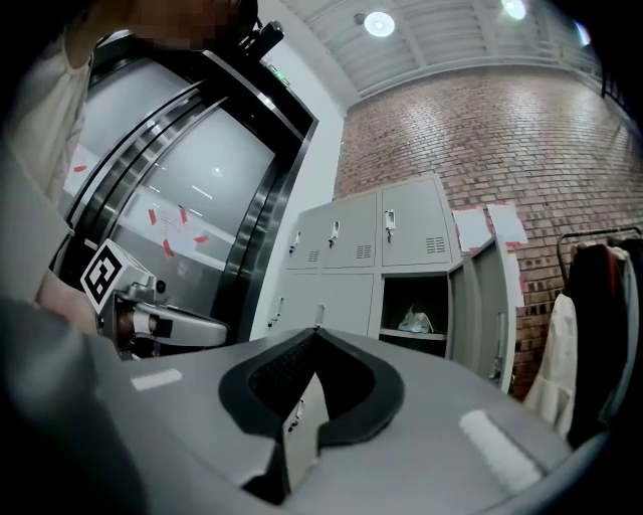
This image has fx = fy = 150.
- Between point 436,144 and point 242,136, how far is it in cm?
- 177.0 cm
- Tell me how far into the scene point 419,322 sits, measured from the camera. Give it in cm.
- 46.1 cm
- i need the depth for point 277,180
Give it in cm.
- 115.7 cm
- Say the depth of point 204,186. Give it in cm.
- 77.9 cm
- What depth would a depth sensor at the camera report for point 436,144 in cm?
- 105.2 cm
- I'd like the distance from the camera to point 387,176. Give it in cm.
- 127.4 cm
